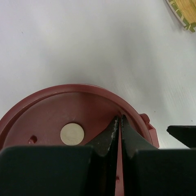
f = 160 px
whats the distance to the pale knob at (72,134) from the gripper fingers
It measures 4.4 cm.
